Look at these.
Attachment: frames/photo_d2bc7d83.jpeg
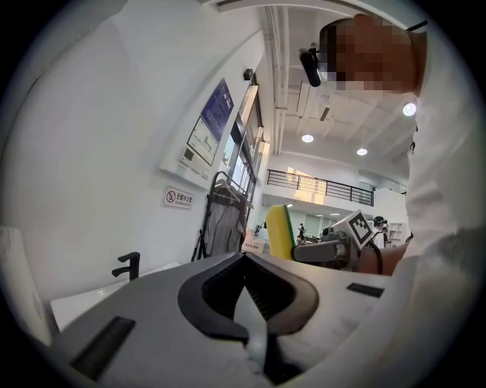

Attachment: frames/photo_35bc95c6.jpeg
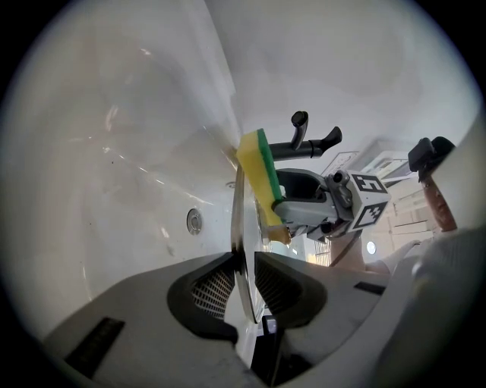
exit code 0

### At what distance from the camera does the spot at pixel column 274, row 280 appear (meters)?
0.07

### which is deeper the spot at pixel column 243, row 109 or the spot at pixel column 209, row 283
spot at pixel column 243, row 109

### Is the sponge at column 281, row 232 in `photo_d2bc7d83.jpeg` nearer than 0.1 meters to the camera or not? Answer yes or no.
no

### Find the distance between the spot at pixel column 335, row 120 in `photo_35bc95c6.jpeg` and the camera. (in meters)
0.24

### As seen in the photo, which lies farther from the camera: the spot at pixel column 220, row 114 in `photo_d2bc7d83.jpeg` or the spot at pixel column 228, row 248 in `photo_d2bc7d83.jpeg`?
spot at pixel column 228, row 248 in `photo_d2bc7d83.jpeg`

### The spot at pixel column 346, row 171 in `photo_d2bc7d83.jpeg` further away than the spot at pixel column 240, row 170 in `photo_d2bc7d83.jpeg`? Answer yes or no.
yes

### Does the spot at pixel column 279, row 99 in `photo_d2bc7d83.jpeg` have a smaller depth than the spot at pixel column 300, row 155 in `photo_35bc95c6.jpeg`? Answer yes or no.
no

